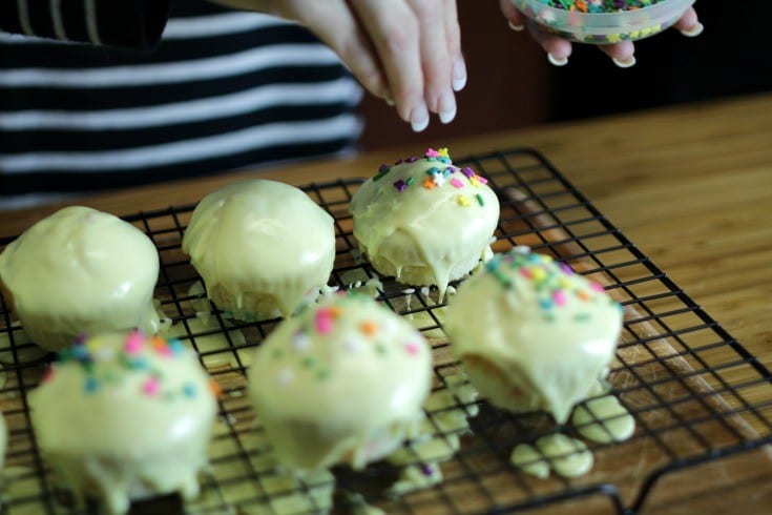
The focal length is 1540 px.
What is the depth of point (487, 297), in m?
0.592
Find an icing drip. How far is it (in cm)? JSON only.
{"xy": [603, 420], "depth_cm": 60.4}
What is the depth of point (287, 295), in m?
0.644
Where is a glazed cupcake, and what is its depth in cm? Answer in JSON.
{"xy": [339, 384], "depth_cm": 54.6}
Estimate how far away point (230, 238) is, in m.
0.638
